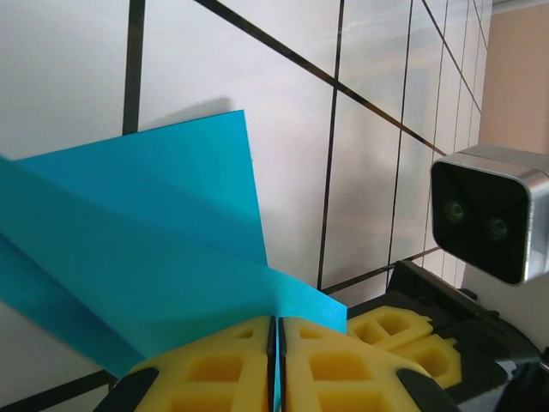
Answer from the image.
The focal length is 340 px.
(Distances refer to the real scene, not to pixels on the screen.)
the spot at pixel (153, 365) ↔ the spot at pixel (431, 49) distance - 313 mm.
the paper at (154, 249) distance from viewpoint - 79 mm.
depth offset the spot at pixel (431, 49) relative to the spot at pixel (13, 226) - 219 mm.
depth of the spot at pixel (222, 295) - 85 mm.
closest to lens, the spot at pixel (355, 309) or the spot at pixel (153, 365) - The spot at pixel (153, 365).
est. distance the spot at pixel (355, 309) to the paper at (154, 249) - 94 mm.
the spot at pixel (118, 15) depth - 76 mm.
